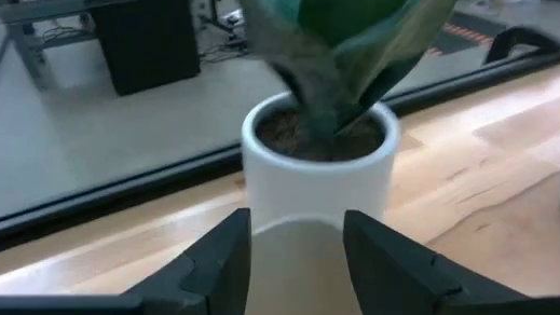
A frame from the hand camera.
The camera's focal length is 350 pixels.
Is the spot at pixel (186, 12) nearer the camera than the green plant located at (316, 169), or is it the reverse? green plant located at (316, 169)
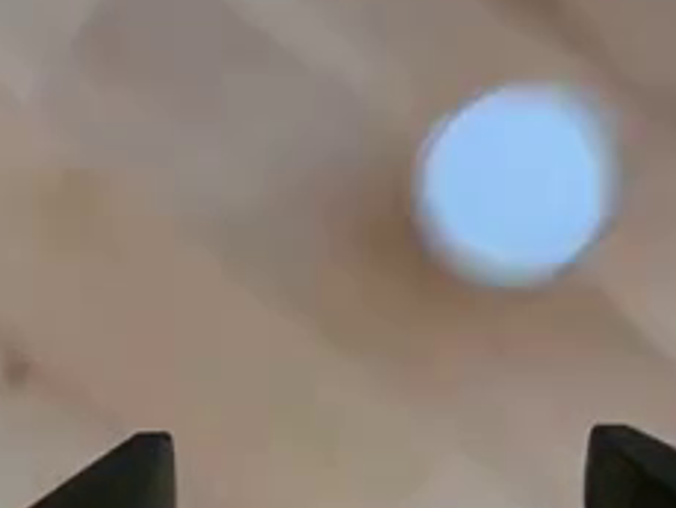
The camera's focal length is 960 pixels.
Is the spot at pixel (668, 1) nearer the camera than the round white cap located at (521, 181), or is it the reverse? round white cap located at (521, 181)
